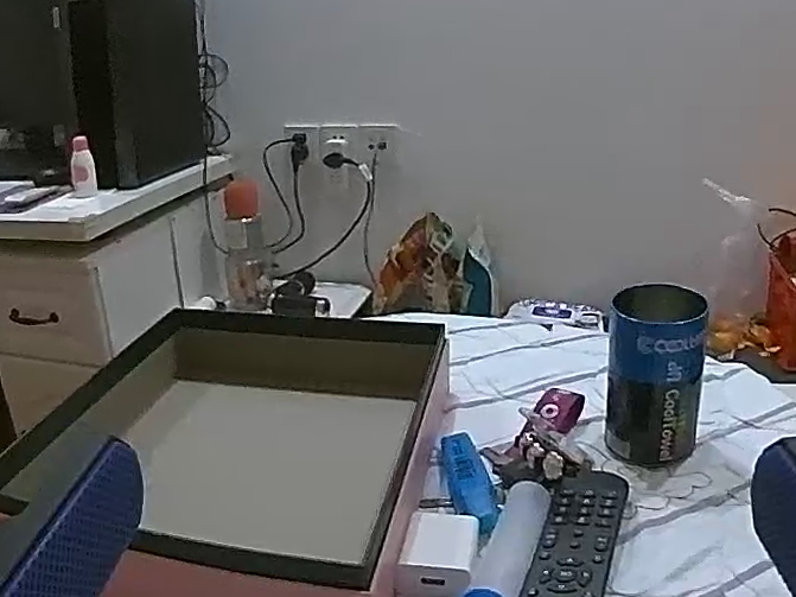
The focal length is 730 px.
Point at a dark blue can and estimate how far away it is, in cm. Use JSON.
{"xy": [655, 391], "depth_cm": 44.1}
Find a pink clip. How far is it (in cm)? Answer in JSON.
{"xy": [552, 432], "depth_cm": 47.2}
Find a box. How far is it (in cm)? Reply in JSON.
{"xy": [267, 592], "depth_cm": 30.1}
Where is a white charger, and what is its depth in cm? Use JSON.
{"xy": [439, 557], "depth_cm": 35.4}
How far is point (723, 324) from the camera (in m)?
1.341
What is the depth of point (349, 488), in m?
0.440
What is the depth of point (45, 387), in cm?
115.7
